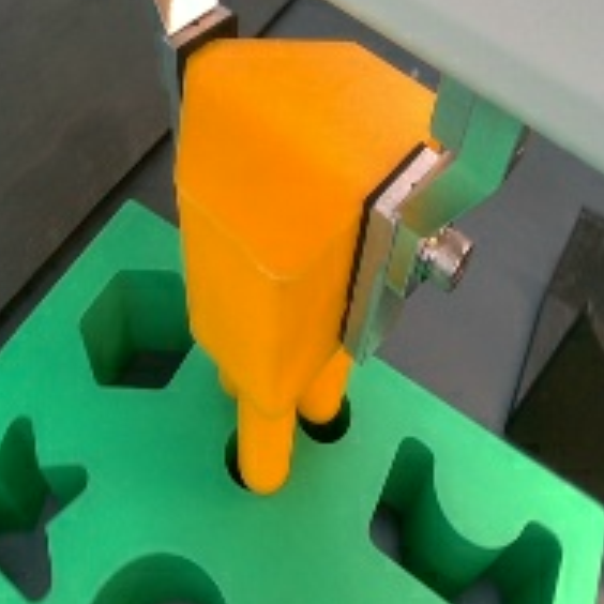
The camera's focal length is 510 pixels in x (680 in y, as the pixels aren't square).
real distance point [110, 117] to the legs at [277, 432] - 21.6 cm
point [538, 242] depth from viewpoint - 33.0 cm
depth to the legs at [277, 432] - 15.6 cm
closer one (point [248, 56], point [451, 322]) - point [248, 56]
point [515, 457] distance to camera - 19.9 cm
measured depth of point [110, 117] - 30.2 cm
point [123, 579] depth value - 16.7 cm
